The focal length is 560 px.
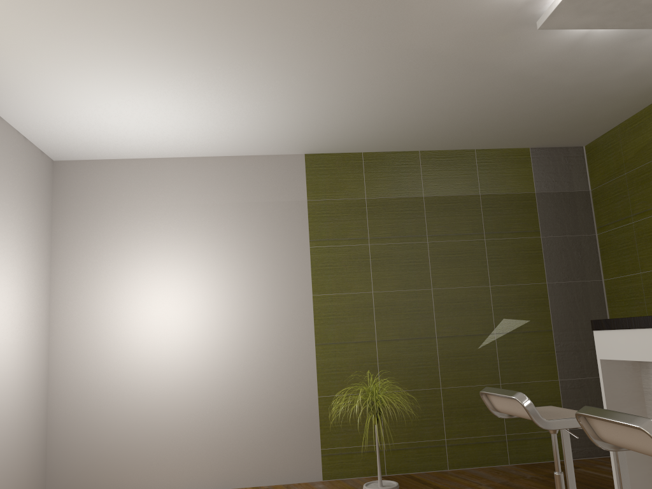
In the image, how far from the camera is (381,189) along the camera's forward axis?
5015mm

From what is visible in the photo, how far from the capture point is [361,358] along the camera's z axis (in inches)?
187

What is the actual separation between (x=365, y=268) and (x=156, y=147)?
2.01m

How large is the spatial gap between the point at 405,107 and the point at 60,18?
2.31 meters

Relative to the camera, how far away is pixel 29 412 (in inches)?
162

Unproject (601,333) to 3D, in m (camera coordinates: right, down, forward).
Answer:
(1.36, 0.44, 2.80)

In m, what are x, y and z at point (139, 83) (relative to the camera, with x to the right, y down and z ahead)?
(-1.16, -1.00, 3.51)

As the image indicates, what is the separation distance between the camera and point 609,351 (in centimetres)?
273

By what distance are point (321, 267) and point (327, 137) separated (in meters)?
1.10

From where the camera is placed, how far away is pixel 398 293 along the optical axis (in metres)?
4.86

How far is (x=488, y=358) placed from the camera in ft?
15.9

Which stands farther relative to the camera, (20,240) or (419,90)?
(20,240)

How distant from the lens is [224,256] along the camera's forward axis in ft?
15.7

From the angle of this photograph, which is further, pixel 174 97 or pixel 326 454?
pixel 326 454

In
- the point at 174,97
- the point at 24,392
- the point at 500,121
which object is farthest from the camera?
the point at 500,121

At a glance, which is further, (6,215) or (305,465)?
(305,465)

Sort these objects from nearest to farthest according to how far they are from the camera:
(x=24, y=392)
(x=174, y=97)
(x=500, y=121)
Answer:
1. (x=174, y=97)
2. (x=24, y=392)
3. (x=500, y=121)

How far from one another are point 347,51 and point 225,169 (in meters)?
1.99

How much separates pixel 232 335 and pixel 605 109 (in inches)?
137

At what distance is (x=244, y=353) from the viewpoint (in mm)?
4664

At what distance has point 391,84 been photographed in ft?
12.2

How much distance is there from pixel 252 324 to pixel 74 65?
94.0 inches

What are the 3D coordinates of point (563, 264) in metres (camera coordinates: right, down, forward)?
(2.12, 0.18, 5.04)
